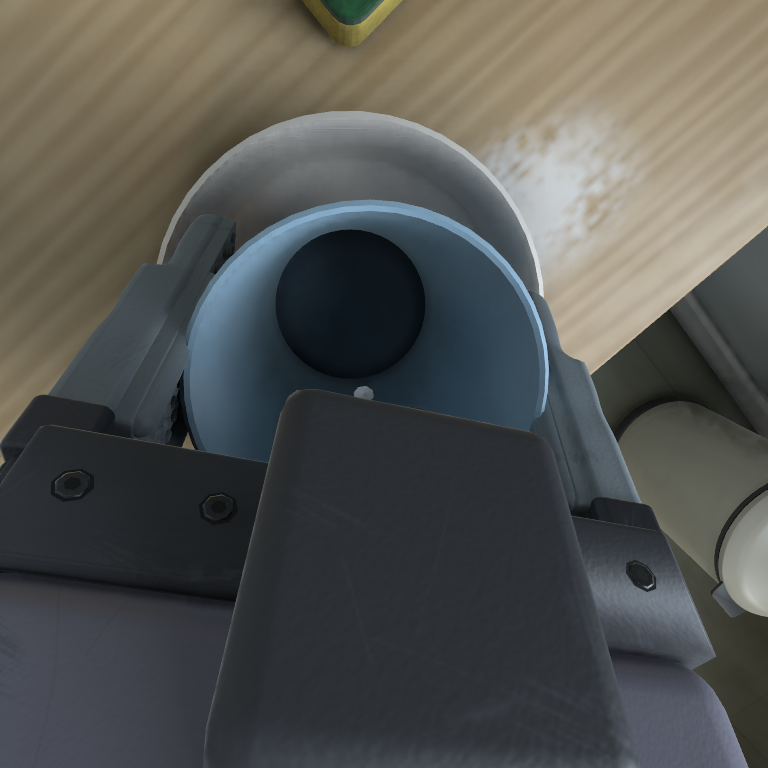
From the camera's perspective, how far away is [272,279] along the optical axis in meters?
0.187

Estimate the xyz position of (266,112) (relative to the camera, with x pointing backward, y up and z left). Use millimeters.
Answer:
(-199, 104, 45)

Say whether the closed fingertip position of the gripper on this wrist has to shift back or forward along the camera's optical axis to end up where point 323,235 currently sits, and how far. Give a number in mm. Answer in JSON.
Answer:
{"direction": "forward", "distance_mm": 50}

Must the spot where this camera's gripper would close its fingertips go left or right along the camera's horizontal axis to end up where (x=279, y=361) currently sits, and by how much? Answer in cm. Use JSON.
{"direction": "left", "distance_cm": 3.5}

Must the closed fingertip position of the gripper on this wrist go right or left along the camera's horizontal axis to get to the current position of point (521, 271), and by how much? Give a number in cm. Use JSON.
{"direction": "right", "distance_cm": 5.2}

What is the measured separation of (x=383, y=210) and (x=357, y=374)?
12.9 cm

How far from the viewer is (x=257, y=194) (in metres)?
0.185

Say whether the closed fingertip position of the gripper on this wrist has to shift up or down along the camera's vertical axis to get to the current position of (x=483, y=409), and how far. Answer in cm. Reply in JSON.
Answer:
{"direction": "down", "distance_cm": 3.4}

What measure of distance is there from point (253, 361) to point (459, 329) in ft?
0.220

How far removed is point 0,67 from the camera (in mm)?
188

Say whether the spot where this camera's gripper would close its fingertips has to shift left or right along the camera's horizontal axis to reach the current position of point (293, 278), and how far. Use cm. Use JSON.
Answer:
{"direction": "left", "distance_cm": 3.2}

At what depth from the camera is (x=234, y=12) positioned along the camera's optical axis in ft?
0.619

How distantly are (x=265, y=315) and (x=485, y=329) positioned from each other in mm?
85

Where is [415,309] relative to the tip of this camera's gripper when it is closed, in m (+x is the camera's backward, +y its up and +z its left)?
(-0.063, 0.005, -0.017)

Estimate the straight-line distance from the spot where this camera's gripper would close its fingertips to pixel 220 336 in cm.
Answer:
4.9

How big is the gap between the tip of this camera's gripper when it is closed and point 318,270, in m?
0.061

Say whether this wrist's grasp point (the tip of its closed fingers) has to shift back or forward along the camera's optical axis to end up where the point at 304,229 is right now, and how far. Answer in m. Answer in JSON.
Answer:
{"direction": "back", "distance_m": 0.034}

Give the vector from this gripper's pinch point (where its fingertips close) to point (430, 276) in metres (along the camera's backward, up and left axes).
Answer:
(-0.036, 0.013, -0.021)

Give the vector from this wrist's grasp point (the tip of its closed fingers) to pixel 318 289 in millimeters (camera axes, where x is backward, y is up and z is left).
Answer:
(-56, 12, 23)

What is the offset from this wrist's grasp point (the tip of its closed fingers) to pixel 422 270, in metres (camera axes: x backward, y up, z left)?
(-0.046, 0.017, -0.019)
